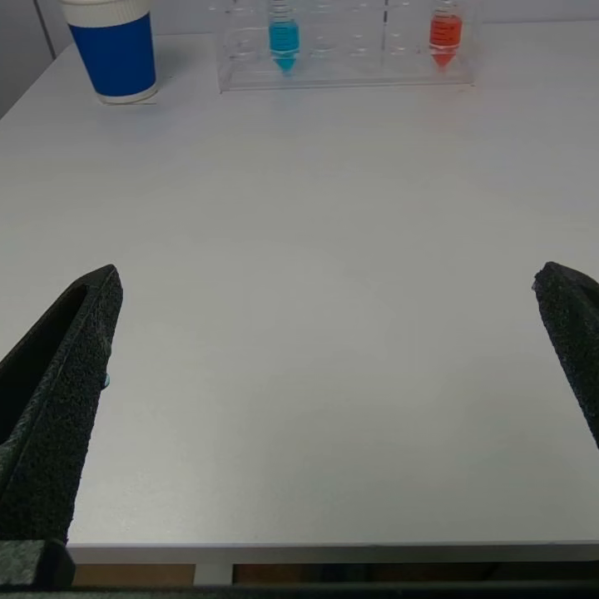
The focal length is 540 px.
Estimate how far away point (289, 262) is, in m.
0.323
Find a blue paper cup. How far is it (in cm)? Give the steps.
Pixel: (127, 34)
Edge pixels: (80, 52), (152, 46)
Span in pixels = sqrt((152 - 80)^2 + (52 - 46)^2) = 72 px
True span: about 6.3 cm
Depth = focal length * true span / span in pixels = 540 * 6.3 / 72 = 47.2 cm
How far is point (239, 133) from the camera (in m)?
0.443
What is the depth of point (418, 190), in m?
0.371
